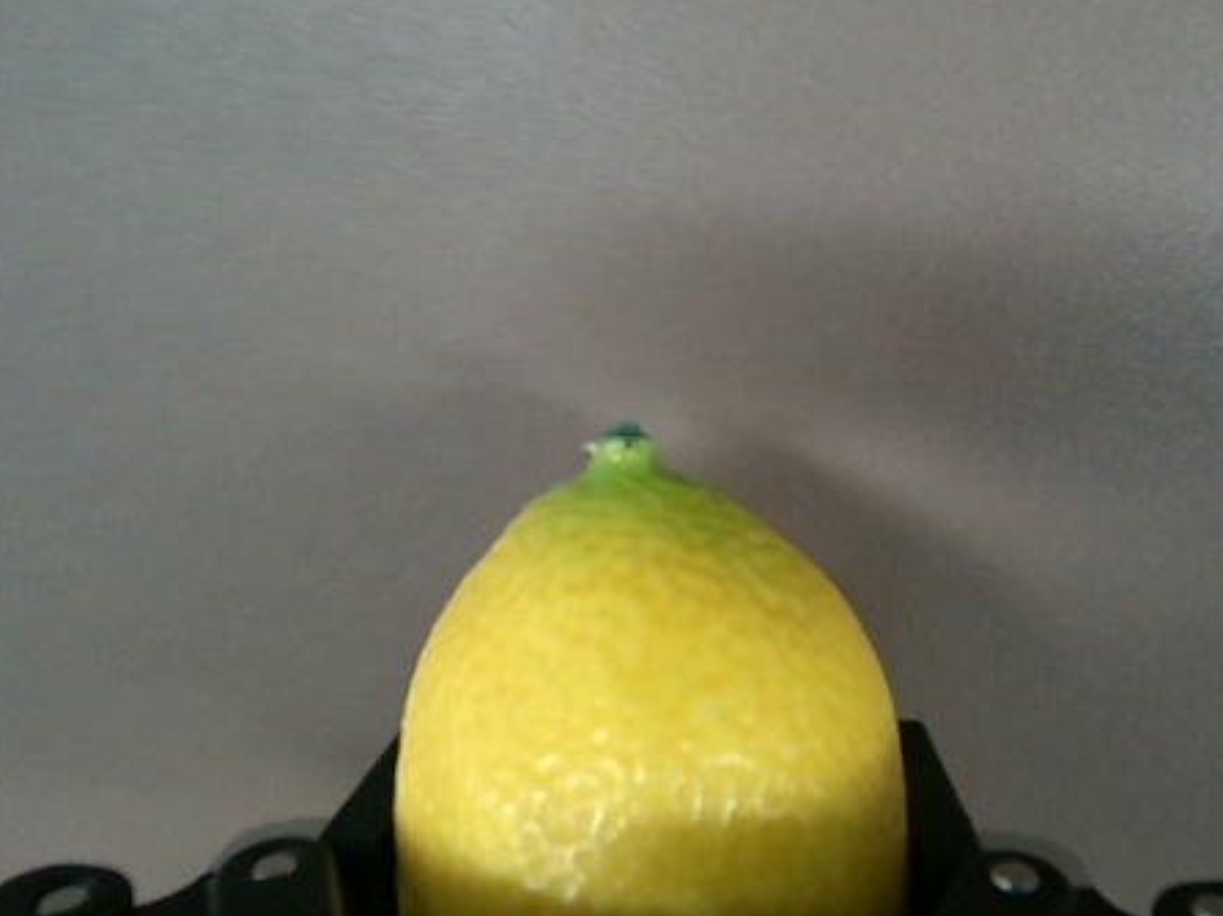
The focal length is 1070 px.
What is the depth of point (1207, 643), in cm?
17.8
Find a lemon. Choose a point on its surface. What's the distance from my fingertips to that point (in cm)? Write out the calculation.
Where the fingertips would meet: at (668, 795), depth: about 16.4 cm
Lemon: at (651, 766), depth: about 11.0 cm
Ahead = object depth - fingertip depth = 11.0 - 16.4 = -5.4 cm
Right of the fingertips: about 0.2 cm
Down from the fingertips: about -2.4 cm
Total distance = sqrt(ahead^2 + right^2 + down^2) = sqrt((-5.4)^2 + 0.2^2 + (-2.4)^2) = 5.9 cm
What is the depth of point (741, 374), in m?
0.173
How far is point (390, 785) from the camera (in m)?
0.132
